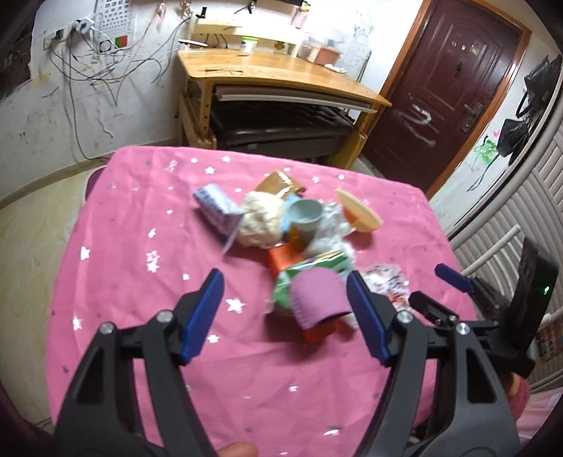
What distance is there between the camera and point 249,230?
198 mm

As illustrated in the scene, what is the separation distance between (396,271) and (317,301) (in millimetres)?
126

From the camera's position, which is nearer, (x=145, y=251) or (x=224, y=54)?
(x=145, y=251)

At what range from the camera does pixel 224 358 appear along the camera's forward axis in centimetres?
14.4

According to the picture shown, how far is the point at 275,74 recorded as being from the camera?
71.4cm

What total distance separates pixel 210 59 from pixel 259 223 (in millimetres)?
902

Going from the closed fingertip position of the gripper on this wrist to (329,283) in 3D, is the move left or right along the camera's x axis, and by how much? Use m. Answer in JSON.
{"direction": "right", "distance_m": 0.035}

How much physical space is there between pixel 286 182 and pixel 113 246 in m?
0.210

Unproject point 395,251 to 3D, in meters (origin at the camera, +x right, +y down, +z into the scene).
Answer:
(0.155, 0.042, 0.274)

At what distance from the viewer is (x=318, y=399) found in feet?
0.452

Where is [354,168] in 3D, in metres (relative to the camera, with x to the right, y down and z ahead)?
(0.628, -0.487, 1.855)

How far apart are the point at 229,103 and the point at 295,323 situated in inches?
43.95

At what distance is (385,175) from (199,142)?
5.387ft

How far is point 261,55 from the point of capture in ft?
3.209

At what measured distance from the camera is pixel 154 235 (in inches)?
7.52

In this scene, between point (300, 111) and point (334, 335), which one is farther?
point (300, 111)

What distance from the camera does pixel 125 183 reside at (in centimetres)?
21.5

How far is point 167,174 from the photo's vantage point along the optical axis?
0.242 m

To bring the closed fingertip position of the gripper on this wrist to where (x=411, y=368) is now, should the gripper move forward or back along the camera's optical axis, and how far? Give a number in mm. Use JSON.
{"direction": "back", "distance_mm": 84}

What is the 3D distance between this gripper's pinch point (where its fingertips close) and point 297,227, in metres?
0.067

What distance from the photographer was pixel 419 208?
36.6 cm

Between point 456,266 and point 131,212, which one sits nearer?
point 131,212

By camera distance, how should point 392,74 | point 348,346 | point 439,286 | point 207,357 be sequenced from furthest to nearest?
point 392,74, point 439,286, point 348,346, point 207,357

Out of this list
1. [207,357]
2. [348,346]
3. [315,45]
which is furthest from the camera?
[315,45]

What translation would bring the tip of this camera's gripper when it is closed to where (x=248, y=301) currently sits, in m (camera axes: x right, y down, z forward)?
(-0.032, 0.036, 0.052)

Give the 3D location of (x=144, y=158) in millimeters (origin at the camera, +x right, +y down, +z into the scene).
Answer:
(-196, -89, 248)

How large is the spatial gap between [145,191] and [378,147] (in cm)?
199.9
